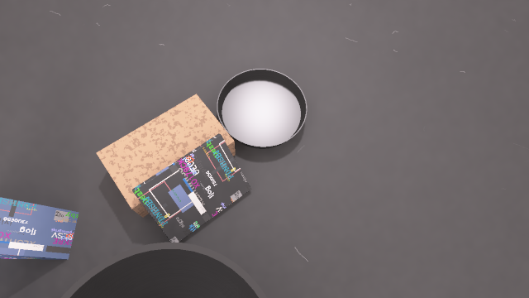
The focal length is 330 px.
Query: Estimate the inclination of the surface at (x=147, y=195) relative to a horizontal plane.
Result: ~43 degrees.
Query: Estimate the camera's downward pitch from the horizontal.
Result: ~66 degrees.
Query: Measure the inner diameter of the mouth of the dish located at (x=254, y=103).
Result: ~102 mm.
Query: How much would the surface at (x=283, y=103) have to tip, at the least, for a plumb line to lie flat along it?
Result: ~90 degrees.
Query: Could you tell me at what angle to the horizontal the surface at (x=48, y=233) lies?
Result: ~53 degrees.
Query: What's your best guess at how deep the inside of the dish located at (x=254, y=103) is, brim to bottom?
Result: ~14 mm.
